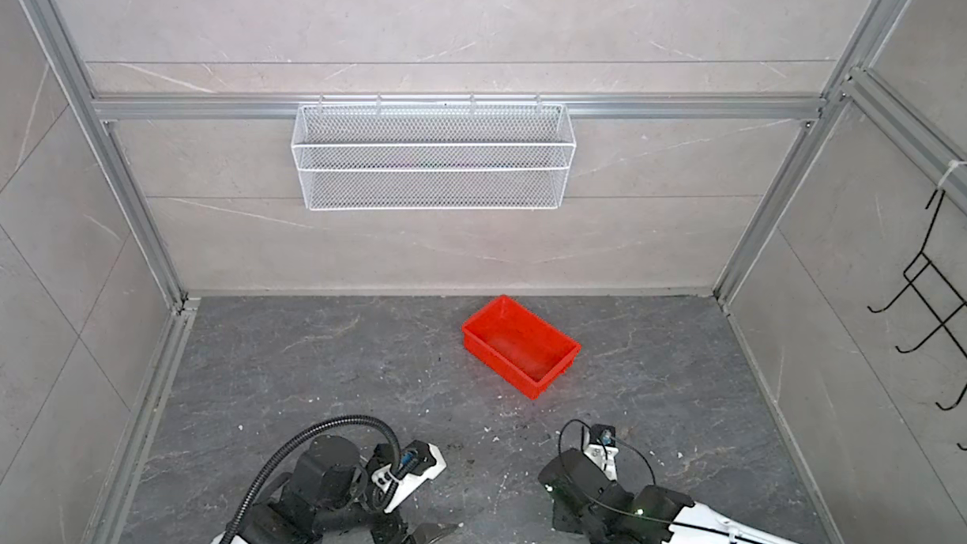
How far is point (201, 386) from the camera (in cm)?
108.5
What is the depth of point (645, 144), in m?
1.008
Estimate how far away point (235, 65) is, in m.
0.901
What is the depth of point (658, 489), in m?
0.623
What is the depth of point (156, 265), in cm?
117.5
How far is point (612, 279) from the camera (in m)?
1.255
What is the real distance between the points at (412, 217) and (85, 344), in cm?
61.4
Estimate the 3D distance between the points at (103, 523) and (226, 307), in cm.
47.1
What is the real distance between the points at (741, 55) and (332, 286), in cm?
85.4
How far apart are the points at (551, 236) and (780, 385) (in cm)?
52.7
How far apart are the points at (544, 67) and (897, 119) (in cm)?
49.6
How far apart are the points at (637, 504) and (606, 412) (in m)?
0.452
